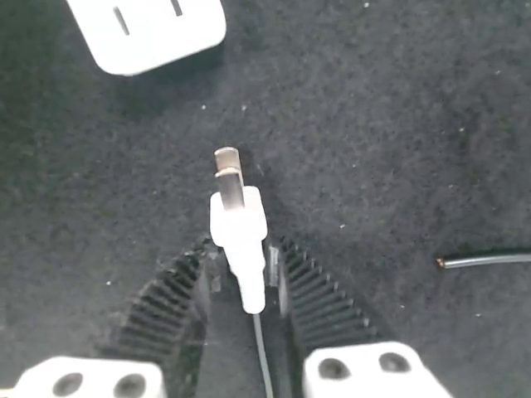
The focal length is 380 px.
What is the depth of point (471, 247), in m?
0.127
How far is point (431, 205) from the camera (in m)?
0.120
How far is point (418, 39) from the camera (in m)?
0.103
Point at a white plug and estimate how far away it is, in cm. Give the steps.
Location: (133, 36)
Edge pixels: (85, 37), (223, 37)
Size in pixels = 223 − 85 = 138 px
Actual size ≈ 2.9 cm
Distance = focal length × actual size ÷ size in pixels = 380 × 2.9 ÷ 138 = 8.0 cm
